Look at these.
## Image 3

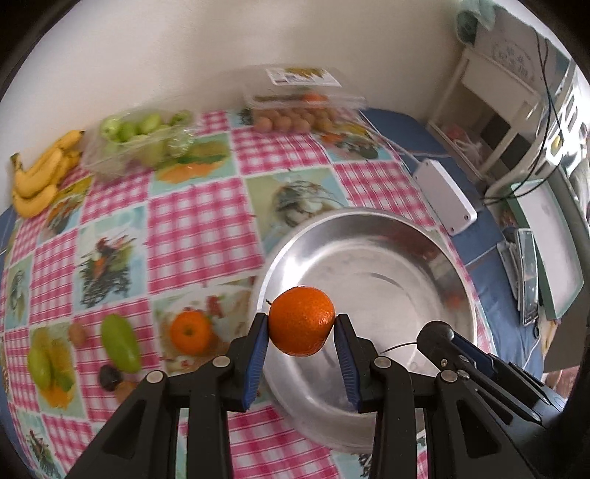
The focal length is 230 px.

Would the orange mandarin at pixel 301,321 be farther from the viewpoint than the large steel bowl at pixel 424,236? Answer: no
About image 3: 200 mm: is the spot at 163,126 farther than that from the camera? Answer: yes
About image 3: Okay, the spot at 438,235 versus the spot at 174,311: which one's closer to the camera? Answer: the spot at 174,311
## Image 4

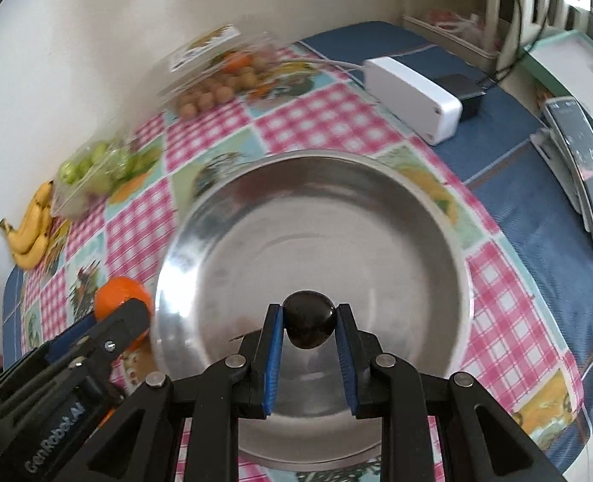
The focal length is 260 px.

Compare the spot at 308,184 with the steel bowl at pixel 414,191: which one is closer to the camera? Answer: the steel bowl at pixel 414,191
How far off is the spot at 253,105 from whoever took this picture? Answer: 294 mm
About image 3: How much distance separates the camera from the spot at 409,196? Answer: 287 mm
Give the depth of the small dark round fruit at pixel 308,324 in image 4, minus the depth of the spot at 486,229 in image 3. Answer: -189 mm
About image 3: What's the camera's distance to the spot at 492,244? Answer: 286 mm
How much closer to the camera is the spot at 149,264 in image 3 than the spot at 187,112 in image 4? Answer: 119 mm
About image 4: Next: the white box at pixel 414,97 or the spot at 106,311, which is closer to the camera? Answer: the spot at 106,311
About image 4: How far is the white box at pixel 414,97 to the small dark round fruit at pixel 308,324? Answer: 214 mm
